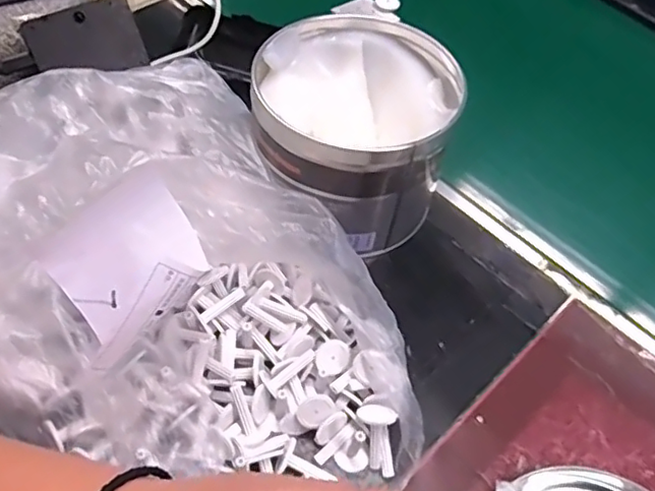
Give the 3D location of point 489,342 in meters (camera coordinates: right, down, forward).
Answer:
(0.100, 0.060, 0.372)

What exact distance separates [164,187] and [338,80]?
0.166 metres

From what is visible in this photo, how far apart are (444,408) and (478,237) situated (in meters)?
0.130

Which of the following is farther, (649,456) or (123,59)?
(123,59)

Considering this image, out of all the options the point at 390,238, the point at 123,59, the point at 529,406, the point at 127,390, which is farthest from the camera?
the point at 123,59

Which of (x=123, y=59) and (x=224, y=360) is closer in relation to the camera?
(x=224, y=360)

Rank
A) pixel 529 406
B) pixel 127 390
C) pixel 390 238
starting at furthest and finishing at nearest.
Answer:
pixel 390 238, pixel 529 406, pixel 127 390

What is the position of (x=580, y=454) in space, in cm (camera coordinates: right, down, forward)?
(13.8, 11.5, 33.4)

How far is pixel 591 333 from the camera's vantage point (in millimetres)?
380

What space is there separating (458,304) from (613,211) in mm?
712

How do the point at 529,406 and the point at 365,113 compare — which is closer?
the point at 529,406

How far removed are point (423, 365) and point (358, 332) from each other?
2.14 inches

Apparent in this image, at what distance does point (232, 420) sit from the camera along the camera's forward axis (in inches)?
12.39

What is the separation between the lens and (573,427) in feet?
1.129

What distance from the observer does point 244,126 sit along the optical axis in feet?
1.194

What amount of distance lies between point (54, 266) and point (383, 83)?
24.4 centimetres

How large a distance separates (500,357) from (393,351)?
3.22 inches

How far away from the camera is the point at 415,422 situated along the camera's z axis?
1.018 feet

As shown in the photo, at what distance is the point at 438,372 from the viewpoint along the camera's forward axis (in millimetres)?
355

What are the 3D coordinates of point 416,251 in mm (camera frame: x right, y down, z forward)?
(60, 4, 407)

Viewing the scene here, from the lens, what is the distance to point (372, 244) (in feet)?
1.280

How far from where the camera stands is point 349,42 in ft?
1.312

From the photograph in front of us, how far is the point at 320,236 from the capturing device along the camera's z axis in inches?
12.25
